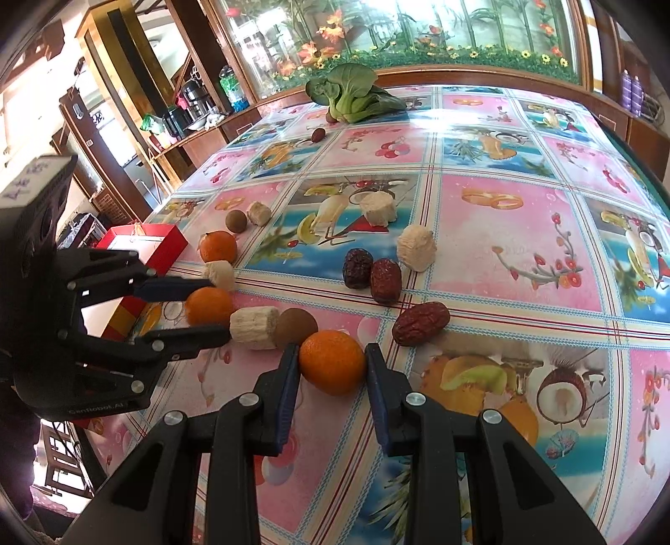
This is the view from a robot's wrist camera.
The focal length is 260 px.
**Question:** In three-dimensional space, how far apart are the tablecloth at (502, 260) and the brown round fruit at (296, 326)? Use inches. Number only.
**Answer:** 5.2

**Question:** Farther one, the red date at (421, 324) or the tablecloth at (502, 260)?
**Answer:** tablecloth

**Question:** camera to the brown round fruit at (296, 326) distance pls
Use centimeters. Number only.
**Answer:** 13.1

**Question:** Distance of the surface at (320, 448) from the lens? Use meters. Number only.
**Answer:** 0.106

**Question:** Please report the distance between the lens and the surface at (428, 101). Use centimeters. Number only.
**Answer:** 34.5

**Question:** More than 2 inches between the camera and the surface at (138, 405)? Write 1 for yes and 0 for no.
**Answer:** 1

